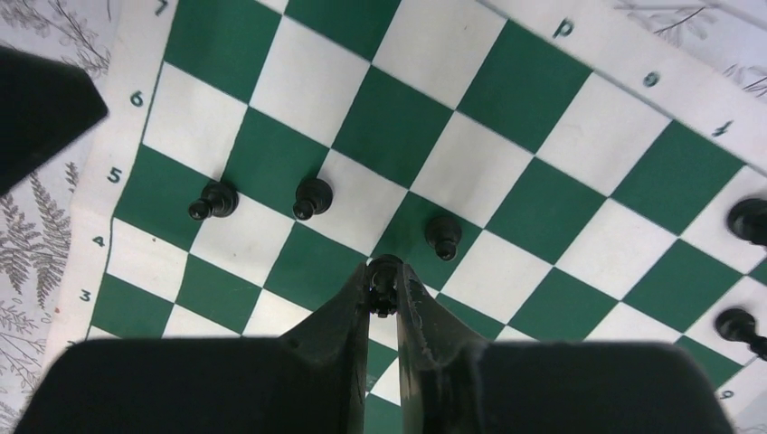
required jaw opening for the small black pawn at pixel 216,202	1.4 centimetres
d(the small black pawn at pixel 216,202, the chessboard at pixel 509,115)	12.4 centimetres
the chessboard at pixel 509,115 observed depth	15.2 centimetres
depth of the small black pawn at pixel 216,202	16.3 centimetres
